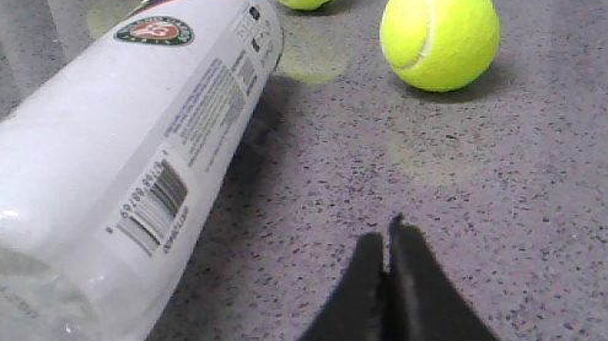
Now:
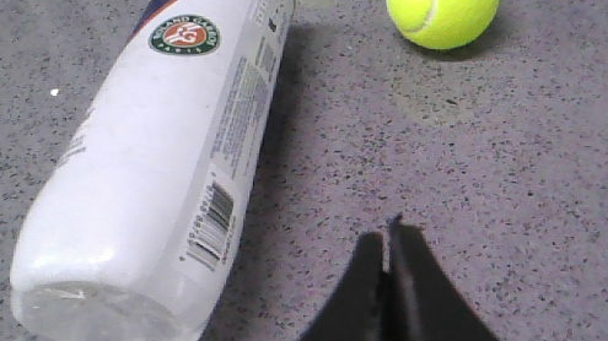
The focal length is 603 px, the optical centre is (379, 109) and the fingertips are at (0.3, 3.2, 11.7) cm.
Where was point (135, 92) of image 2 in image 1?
[87, 70]
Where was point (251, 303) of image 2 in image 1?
[202, 334]
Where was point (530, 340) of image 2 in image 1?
out of view
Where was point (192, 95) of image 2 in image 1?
[152, 76]
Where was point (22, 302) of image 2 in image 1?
out of view
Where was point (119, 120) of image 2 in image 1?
[62, 91]
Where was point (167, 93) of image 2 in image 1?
[123, 71]
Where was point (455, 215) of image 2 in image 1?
[457, 241]
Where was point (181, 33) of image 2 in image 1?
[150, 29]
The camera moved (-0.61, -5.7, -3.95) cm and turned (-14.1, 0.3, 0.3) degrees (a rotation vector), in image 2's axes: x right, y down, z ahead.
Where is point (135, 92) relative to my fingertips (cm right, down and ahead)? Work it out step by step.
Match in image 1: (87, 70)
Lens distortion: small
Corrected for the turn = (87, 70) rotated by (14.1, -0.3, -0.3) degrees = (68, -83)
Disparity in y = -83 − 92 = -175 px
Pixels from centre = -83 − 109 = -192 px
Depth = (focal length × move down − pixels from centre × move ahead) ÷ disparity = (603 × (-5.7) − (-192) × (-3.95)) ÷ (-175) = (-3437.1 − 758.4) ÷ (-175) = -4195.5 ÷ (-175) = 24.0 cm
Right of the camera = (x − centre x) × depth ÷ focal length = (135 − 379) × 24.0 ÷ 603 = -9.7 cm
Down from the camera = (y − centre y) × depth ÷ focal length = (92 − 109) × 24.0 ÷ 603 = -0.7 cm
Offset = (right, down, depth) − fingertips = (-9.7, -0.7, 24.0) − (0.3, 3.2, 11.7) = (-10.0, -3.9, 12.3) cm
Between the fingers? no
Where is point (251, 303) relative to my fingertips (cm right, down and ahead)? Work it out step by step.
Match in image 1: (202, 334)
Lens distortion: small
Corrected for the turn = (202, 334) rotated by (14.1, -0.3, -0.3) degrees = (210, 177)
Disparity in y = 177 − 303 = -126 px
Pixels from centre = 177 − 109 = 68 px
Depth = (focal length × move down − pixels from centre × move ahead) ÷ disparity = (603 × (-5.7) − 68 × (-3.95)) ÷ (-126) = (-3437.1 − (-268.6)) ÷ (-126) = -3168.5 ÷ (-126) = 25.1 cm
Right of the camera = (x − centre x) × depth ÷ focal length = (251 − 379) × 25.1 ÷ 603 = -5.3 cm
Down from the camera = (y − centre y) × depth ÷ focal length = (303 − 109) × 25.1 ÷ 603 = 8.1 cm
Offset = (right, down, depth) − fingertips = (-5.3, 8.1, 25.1) − (0.3, 3.2, 11.7) = (-5.6, 4.9, 13.4) cm
Between the fingers? no
